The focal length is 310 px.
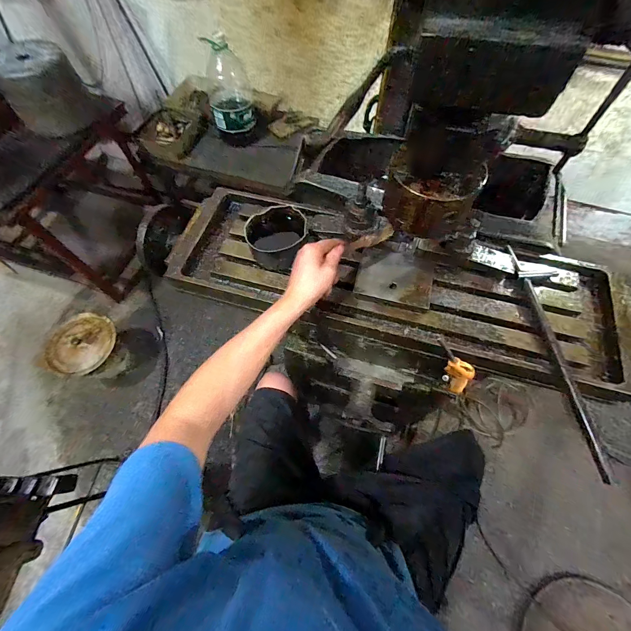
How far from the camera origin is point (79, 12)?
141.9 cm

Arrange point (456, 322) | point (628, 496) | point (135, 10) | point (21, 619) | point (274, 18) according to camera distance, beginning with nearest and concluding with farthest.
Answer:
1. point (21, 619)
2. point (456, 322)
3. point (628, 496)
4. point (274, 18)
5. point (135, 10)

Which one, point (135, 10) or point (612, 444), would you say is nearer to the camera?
point (612, 444)

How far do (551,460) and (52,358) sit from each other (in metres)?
1.934

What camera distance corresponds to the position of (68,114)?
3.909 ft

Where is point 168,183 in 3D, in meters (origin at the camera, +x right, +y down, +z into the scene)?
(-0.782, -0.705, 1.629)

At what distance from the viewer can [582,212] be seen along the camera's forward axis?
5.278 feet

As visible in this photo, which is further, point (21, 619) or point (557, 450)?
point (557, 450)

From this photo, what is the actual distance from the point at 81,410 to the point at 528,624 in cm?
183.8

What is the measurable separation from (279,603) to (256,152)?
1562 mm

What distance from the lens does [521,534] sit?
1123 millimetres

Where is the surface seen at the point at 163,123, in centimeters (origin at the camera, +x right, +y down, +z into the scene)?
(-70.9, -89.5, 142.0)

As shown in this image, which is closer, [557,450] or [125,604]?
[125,604]

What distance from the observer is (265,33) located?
1351 millimetres

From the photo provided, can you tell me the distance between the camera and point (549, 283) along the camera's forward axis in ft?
1.769

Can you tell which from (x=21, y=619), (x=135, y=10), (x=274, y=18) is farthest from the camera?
(x=135, y=10)

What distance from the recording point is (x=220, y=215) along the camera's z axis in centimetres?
64.4

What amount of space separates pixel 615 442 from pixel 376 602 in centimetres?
155.4

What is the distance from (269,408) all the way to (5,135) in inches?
54.81

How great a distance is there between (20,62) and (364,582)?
5.307 ft

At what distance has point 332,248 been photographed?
1.472 feet

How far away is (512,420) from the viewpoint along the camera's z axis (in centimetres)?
127.4

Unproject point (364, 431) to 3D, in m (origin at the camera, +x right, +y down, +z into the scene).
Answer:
(0.103, 0.243, 0.639)
